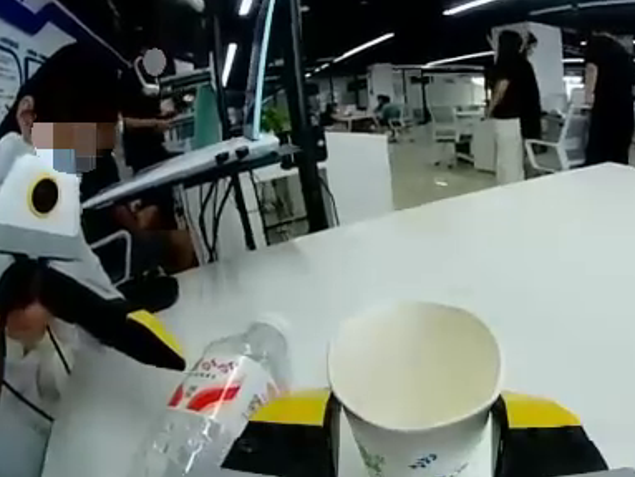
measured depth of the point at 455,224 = 46.0cm.
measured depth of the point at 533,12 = 375.6cm.
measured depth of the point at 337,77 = 526.0cm.
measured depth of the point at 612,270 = 26.1cm.
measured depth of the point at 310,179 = 58.9cm.
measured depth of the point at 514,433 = 7.5cm.
